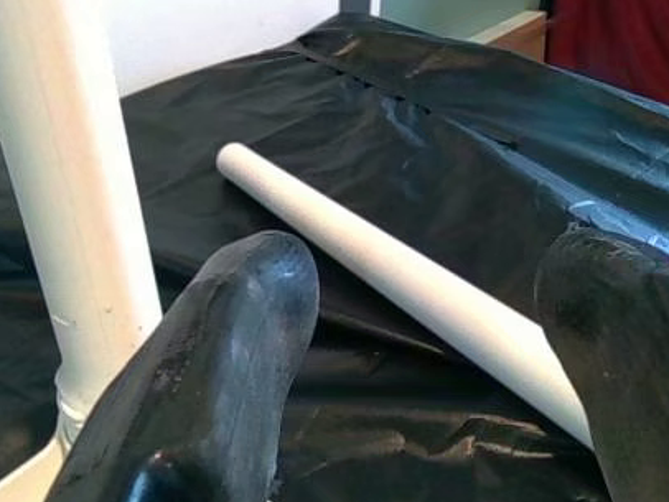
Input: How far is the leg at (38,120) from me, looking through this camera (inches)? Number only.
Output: 6.9
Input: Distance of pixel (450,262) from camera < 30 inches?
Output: Yep
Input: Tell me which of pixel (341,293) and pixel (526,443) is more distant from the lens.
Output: pixel (341,293)
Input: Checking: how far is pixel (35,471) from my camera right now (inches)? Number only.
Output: 9.7
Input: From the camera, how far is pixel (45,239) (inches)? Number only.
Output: 7.8
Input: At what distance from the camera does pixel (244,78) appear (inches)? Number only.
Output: 22.5
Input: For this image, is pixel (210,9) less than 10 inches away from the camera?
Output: Nope
